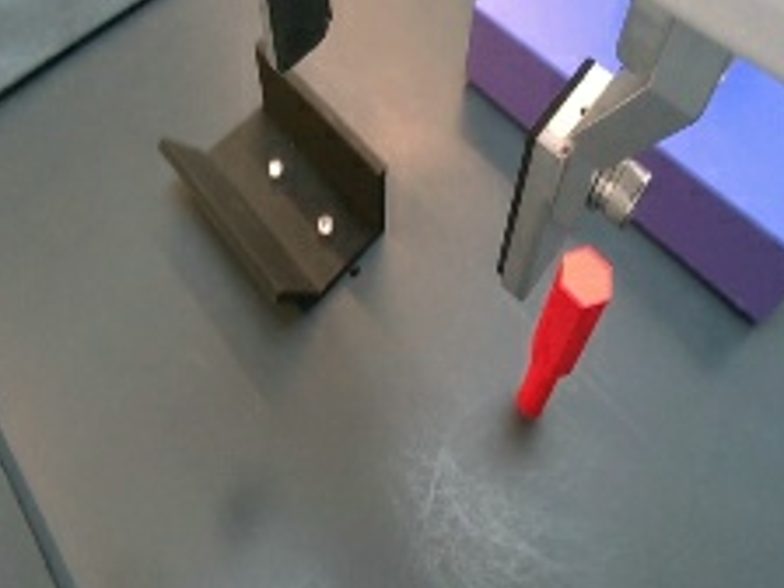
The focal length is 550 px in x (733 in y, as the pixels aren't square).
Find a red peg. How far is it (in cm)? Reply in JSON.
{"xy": [561, 334], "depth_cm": 24.0}
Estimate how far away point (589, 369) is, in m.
0.316
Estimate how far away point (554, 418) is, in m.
0.304
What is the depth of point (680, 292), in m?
0.337
